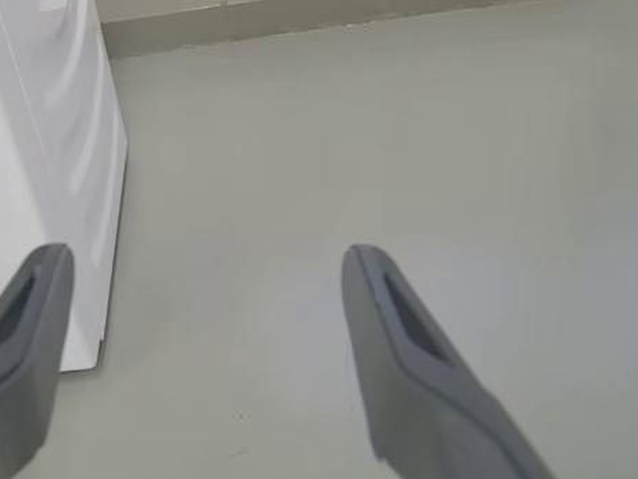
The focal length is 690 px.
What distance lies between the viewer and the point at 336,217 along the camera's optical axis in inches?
32.64

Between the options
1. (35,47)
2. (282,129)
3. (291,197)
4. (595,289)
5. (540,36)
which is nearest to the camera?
(35,47)

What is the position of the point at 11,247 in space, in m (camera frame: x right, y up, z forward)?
(-0.243, -0.009, 0.521)

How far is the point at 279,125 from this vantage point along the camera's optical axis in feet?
3.265

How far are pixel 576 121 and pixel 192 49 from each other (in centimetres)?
64.7

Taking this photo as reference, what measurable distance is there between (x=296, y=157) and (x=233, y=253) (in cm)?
20.2

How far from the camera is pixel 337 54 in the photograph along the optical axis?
3.788 ft

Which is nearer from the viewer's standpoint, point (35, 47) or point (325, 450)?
point (35, 47)

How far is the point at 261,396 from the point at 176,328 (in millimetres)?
122

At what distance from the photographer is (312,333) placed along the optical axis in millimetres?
694

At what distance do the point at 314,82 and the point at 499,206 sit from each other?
0.388 meters

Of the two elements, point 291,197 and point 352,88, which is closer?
point 291,197

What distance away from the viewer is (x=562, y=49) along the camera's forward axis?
110.6cm

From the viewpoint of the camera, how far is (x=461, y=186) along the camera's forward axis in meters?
0.859

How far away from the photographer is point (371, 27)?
1222 mm

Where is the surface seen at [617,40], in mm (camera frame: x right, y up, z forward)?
(447, 303, 1111)

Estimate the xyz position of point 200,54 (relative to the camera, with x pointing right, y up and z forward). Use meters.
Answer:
(-0.210, 0.330, 1.196)

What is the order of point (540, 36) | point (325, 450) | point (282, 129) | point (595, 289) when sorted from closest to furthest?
point (325, 450)
point (595, 289)
point (282, 129)
point (540, 36)

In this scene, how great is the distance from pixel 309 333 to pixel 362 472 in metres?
0.150

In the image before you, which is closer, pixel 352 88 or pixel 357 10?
pixel 352 88

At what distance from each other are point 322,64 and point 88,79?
506 millimetres

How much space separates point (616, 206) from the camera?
817 millimetres

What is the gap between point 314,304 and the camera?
2.374 ft
